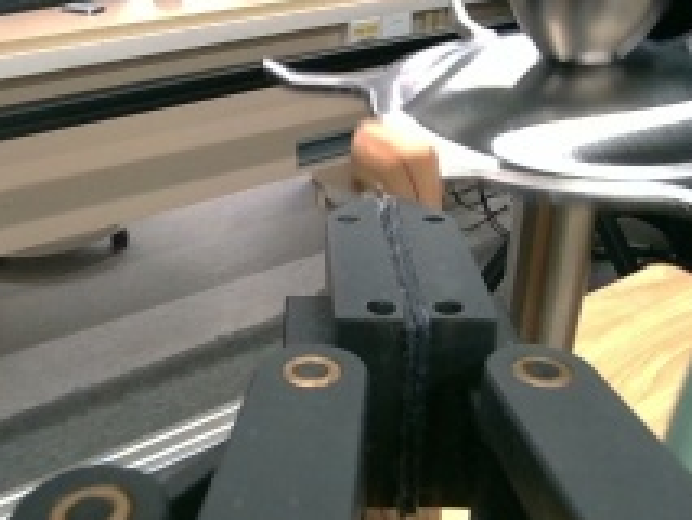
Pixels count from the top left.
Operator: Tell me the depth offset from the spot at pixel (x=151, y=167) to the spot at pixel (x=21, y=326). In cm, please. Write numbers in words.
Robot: Twenty-two centimetres.
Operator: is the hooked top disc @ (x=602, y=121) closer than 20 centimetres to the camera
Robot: Yes.
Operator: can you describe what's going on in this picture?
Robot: a dark gripper with its jaws closed points toward a shiny metal stand with curved hooks and a round pole. there's a long beige and black surface behind it on the left, grey flooring below, and a bit of light wood on the right.
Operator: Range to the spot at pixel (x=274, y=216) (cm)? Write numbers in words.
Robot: Two hundred eleven centimetres.
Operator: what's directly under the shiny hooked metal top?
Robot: a round metal pole
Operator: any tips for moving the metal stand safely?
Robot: hold it by the pole and keep it upright
